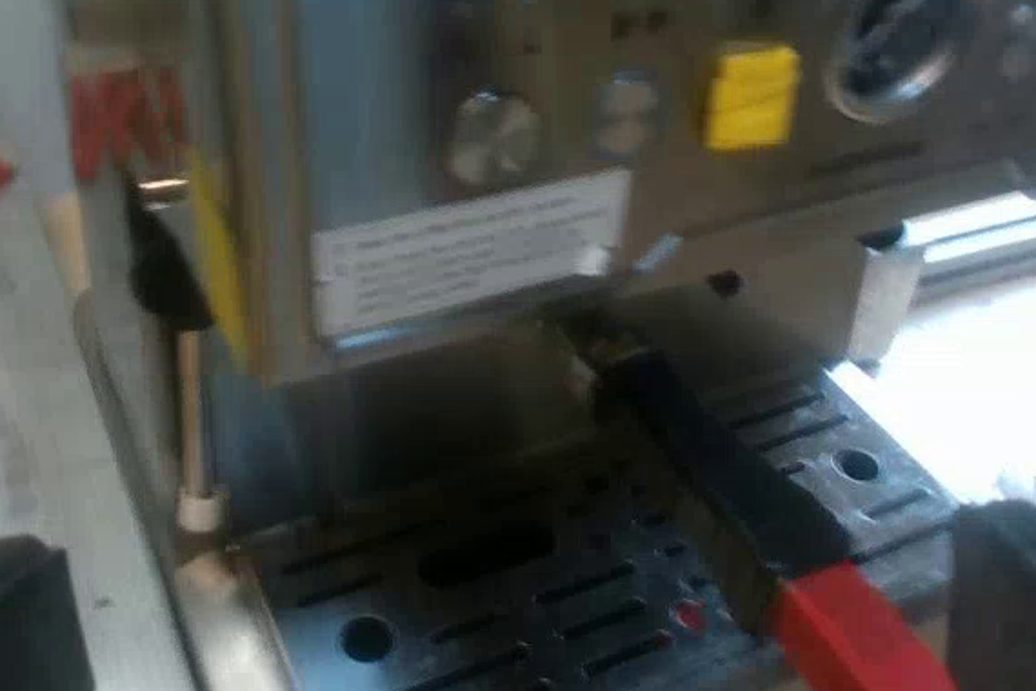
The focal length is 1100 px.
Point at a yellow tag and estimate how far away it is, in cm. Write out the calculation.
Position in the image: (751, 95)
Opposite edges: (748, 150), (757, 41)
Size in pixels = √((757 - 748)² + (150 - 41)²) = 109 px
True size ≈ 2.3 cm
Distance from the camera = focal length · true size / size in pixels = 1100 · 2.3 / 109 = 23.2 cm
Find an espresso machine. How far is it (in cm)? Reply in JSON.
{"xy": [411, 44], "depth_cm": 18.6}
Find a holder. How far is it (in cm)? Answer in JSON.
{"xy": [711, 471], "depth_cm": 24.8}
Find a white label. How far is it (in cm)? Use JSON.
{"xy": [475, 253], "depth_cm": 21.9}
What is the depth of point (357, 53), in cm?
18.2
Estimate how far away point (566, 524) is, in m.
0.42
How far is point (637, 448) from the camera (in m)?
0.27
